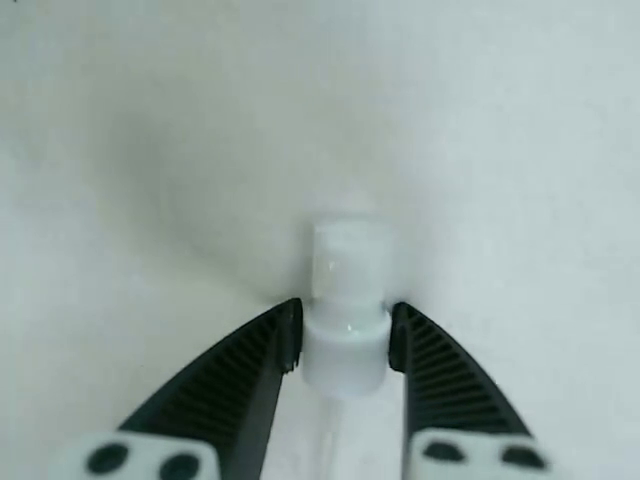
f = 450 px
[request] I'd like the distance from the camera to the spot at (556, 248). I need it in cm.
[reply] 11.1
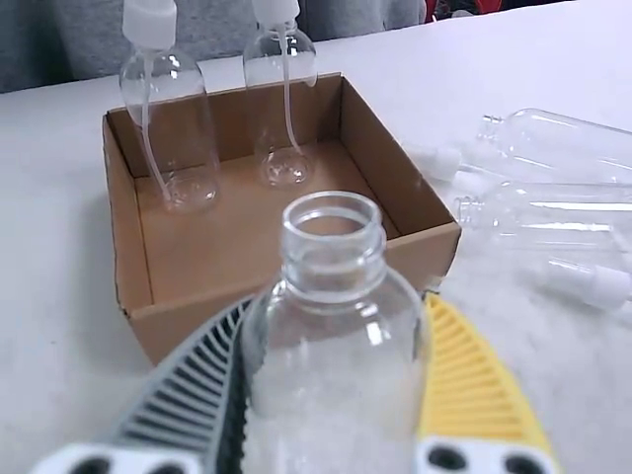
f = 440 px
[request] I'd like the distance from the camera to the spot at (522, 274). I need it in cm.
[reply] 25.9
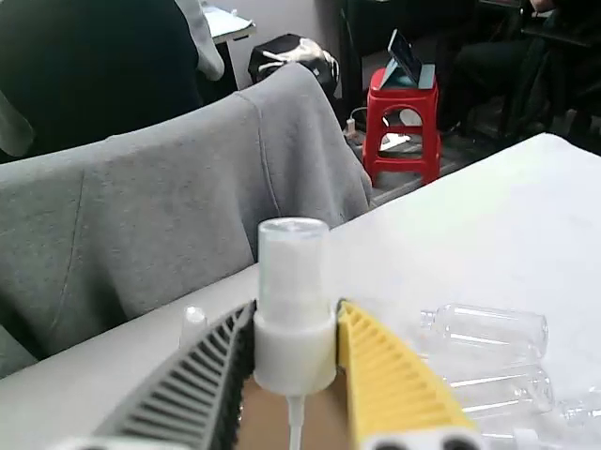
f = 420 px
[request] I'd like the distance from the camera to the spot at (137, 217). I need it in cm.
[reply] 46.9
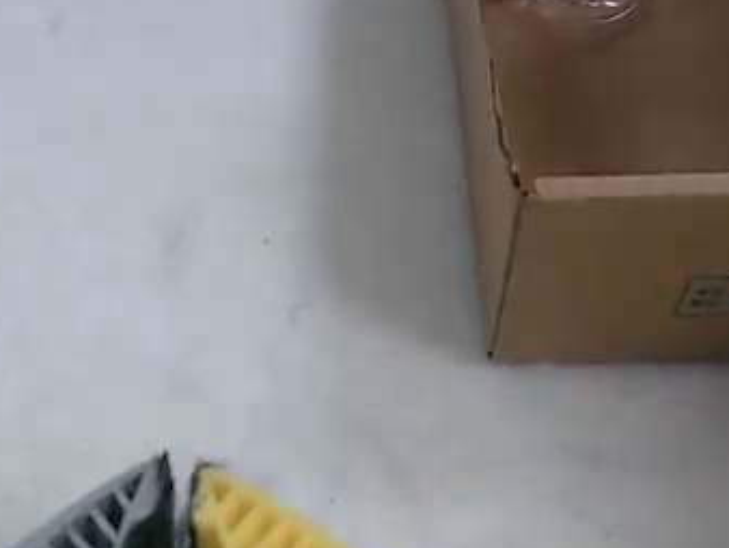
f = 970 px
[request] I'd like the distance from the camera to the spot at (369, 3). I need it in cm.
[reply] 28.2
